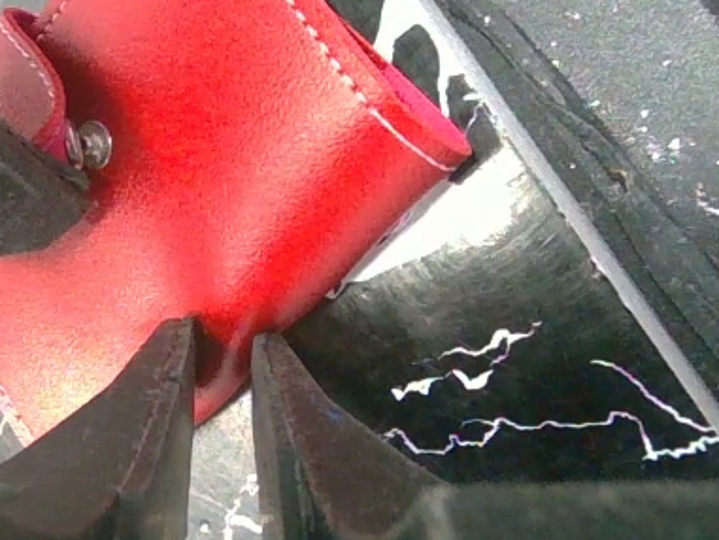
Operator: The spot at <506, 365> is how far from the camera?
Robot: Around 0.14 m.
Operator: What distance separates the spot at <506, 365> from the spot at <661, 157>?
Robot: Around 0.04 m.
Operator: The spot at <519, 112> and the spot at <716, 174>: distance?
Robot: Around 0.03 m.
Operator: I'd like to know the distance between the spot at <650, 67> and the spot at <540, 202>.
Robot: Around 0.03 m.
